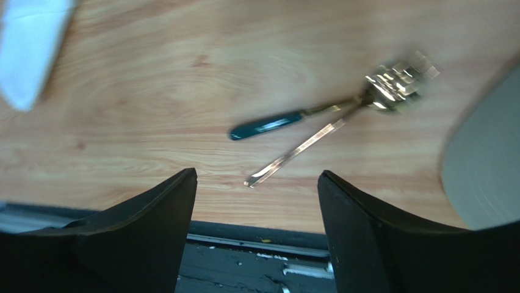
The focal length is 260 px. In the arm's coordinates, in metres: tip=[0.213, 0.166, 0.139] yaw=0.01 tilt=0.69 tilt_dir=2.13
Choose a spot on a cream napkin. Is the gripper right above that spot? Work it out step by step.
Cream napkin: at (35, 18)
Going straight down, the gripper lands at: (308, 127)
Gap right in the picture ~ -0.335 m
Gap up in the picture ~ 0.116 m
Picture right, in the arm's axes = (cos(yaw), sin(yaw)) = (cos(0.01), sin(0.01)) = (1.000, 0.010)
Picture up, in the arm's axes = (-sin(yaw), cos(yaw)) = (-0.010, 1.000)
Move = gap right * picture right + gap up * picture up = -0.335 * (1.000, 0.010) + 0.116 * (-0.010, 1.000) = (-0.336, 0.113) m
Goal = tip + move = (0.213, 0.166) + (-0.336, 0.113) = (-0.123, 0.279) m
Distance to move = sqrt((-0.336)**2 + 0.113**2) = 0.354 m
Lined up (within 0.02 m)? 0.354 >= 0.02, so no
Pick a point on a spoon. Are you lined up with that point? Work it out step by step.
Spoon: at (390, 94)
Going straight down, the gripper lands at: (308, 127)
Gap right in the picture ~ 0.069 m
Gap up in the picture ~ 0.036 m
Picture right, in the arm's axes = (cos(yaw), sin(yaw)) = (cos(0.01), sin(0.01)) = (1.000, 0.010)
Picture up, in the arm's axes = (-sin(yaw), cos(yaw)) = (-0.010, 1.000)
Move = gap right * picture right + gap up * picture up = 0.069 * (1.000, 0.010) + 0.036 * (-0.010, 1.000) = (0.069, 0.037) m
Goal = tip + move = (0.213, 0.166) + (0.069, 0.037) = (0.282, 0.203) m
Distance to move = sqrt(0.069**2 + 0.037**2) = 0.078 m
Lined up (within 0.02 m)? 0.078 >= 0.02, so no
